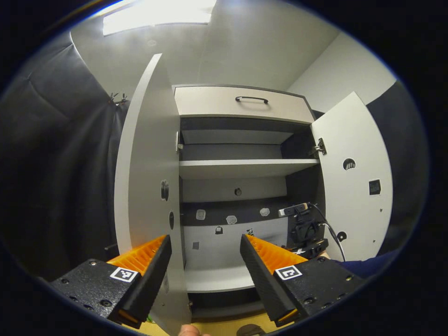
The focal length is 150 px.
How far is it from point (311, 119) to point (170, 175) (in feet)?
1.739

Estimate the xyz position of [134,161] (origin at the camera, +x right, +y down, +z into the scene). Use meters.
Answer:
(-0.080, -0.006, 0.117)

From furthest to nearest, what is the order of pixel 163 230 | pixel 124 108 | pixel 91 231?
pixel 124 108 → pixel 91 231 → pixel 163 230

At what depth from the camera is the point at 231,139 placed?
61.8 centimetres

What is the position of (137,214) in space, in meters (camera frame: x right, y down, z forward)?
(-0.076, 0.047, 0.110)

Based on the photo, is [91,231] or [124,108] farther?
[124,108]

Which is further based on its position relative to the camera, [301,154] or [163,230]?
[301,154]

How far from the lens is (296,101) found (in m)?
0.489

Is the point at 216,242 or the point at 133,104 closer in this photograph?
the point at 133,104

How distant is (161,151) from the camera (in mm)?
209

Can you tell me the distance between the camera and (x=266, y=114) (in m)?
0.440

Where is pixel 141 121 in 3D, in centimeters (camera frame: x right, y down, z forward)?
(-8.5, -5.7, 13.1)

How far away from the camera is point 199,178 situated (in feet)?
1.800

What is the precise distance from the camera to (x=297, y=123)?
47.0 centimetres

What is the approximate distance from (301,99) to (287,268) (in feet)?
2.128

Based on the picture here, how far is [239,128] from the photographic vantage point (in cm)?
50.4

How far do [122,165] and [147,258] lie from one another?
3.64 inches

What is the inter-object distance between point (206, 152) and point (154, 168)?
46.7 cm

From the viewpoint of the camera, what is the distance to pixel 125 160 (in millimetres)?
108

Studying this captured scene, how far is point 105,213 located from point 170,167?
600 millimetres

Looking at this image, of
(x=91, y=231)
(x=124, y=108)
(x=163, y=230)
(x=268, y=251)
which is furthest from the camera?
(x=124, y=108)

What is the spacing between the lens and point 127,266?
65 mm

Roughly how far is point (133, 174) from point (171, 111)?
227mm
